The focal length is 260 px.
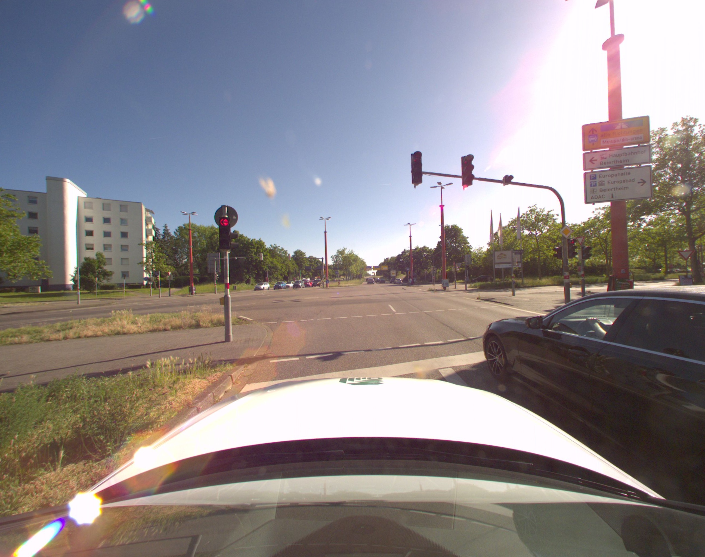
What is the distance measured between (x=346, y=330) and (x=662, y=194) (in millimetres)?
32324

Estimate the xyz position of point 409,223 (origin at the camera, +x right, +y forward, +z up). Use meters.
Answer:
(10.67, 53.99, 10.82)

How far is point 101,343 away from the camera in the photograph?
7172 mm

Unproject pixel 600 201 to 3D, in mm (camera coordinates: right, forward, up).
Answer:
(8866, 9613, 2717)

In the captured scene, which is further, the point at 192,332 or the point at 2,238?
the point at 2,238

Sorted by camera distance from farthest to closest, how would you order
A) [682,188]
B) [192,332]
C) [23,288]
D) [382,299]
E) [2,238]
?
1. [23,288]
2. [2,238]
3. [682,188]
4. [382,299]
5. [192,332]

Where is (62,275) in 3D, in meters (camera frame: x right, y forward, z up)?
(-53.44, 47.83, 0.17)

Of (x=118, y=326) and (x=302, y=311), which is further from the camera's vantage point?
(x=302, y=311)

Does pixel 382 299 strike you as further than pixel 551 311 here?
Yes

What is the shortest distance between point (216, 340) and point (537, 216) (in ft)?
134

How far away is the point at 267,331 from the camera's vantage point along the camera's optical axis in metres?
8.14

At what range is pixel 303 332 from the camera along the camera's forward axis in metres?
7.81

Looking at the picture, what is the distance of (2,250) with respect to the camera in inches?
1313

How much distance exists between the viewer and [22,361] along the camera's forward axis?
5575 mm

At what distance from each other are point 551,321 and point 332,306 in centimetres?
1229

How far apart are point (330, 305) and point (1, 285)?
6897cm

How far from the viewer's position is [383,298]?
65.6 ft

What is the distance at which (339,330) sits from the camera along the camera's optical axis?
800 centimetres

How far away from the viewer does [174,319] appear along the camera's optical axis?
938 centimetres

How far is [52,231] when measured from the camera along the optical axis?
4725 centimetres

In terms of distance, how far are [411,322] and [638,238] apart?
176 ft

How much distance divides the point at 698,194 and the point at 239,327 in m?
37.1

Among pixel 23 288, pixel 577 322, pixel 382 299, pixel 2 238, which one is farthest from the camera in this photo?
pixel 23 288
